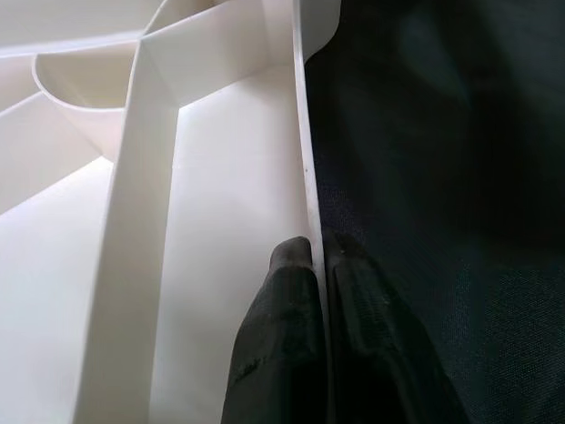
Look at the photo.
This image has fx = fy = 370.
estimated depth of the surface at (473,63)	8.4 inches
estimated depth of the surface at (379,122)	7.7 inches
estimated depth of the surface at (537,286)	5.7 inches
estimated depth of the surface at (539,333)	5.4 inches
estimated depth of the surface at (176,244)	6.0 inches
